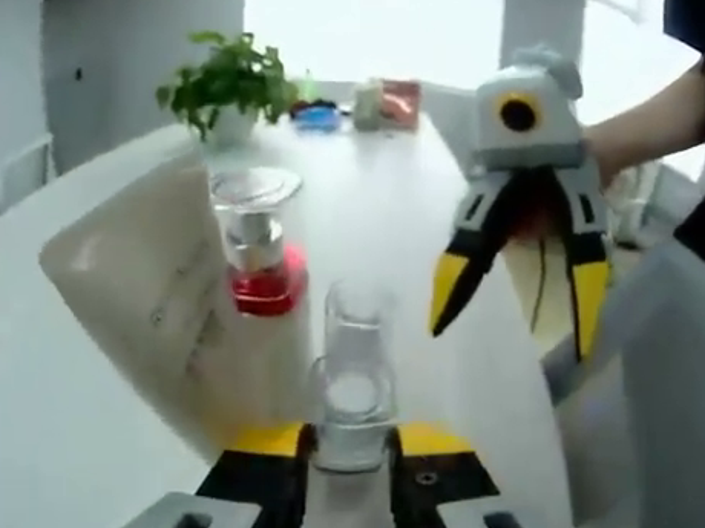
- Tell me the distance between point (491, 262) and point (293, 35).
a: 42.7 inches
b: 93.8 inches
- b
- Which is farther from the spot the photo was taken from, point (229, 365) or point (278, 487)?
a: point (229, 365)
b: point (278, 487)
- a
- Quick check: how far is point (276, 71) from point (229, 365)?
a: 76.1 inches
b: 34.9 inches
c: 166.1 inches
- b
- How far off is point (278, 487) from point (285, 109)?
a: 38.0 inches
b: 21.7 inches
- a
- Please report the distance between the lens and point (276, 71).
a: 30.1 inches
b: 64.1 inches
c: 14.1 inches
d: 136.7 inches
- a
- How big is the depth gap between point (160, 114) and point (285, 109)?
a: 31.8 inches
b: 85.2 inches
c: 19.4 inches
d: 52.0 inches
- d
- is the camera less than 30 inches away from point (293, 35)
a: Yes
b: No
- b
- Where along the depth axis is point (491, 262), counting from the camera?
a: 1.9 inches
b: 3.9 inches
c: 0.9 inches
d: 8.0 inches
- d
